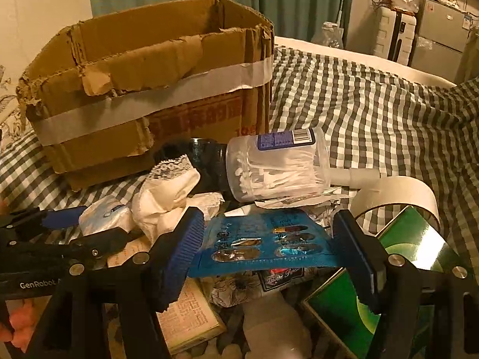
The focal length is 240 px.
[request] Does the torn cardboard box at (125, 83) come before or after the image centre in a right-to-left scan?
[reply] after
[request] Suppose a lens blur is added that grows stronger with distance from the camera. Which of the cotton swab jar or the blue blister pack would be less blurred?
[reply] the blue blister pack
